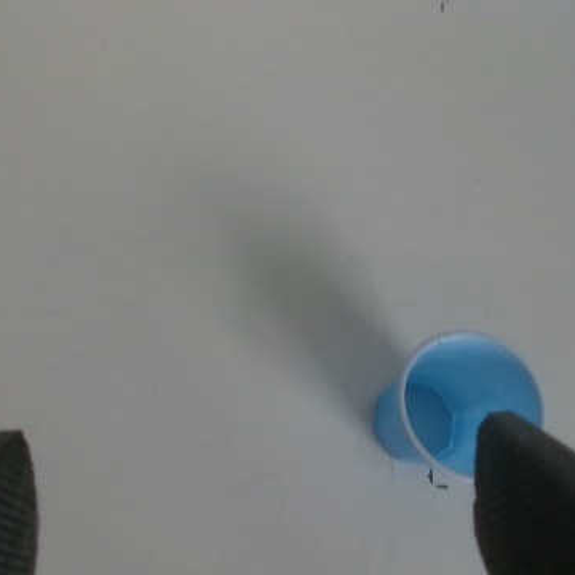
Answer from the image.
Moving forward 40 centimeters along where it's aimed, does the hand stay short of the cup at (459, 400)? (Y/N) N
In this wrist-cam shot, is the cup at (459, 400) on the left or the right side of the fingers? Right
